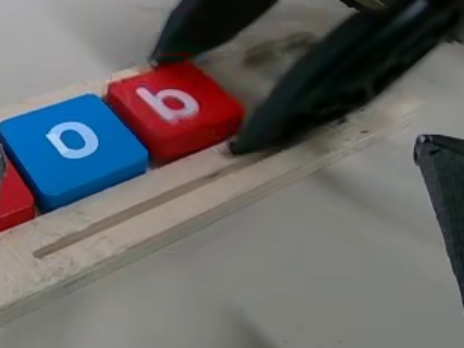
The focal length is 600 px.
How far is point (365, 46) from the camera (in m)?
0.159
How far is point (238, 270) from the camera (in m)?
0.148
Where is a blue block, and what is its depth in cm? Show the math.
Location: (71, 147)
Endpoints: (18, 169), (124, 126)
Span in the image = √((124 - 18)² + (169 - 126)²) = 114 px
Physical span ≈ 3.2 cm
Depth = focal length · physical span / span in the image = 600 · 3.2 / 114 = 16.8 cm
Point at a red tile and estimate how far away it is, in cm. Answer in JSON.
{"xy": [179, 112], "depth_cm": 17.5}
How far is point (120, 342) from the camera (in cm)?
12.9
